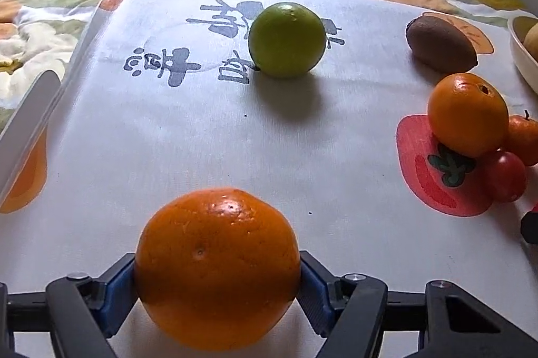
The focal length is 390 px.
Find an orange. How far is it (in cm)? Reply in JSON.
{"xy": [217, 270], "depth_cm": 11.6}
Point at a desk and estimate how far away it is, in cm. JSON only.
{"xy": [224, 133], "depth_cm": 22.9}
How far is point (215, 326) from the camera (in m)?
0.118
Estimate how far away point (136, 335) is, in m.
0.153
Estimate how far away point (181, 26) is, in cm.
30.6
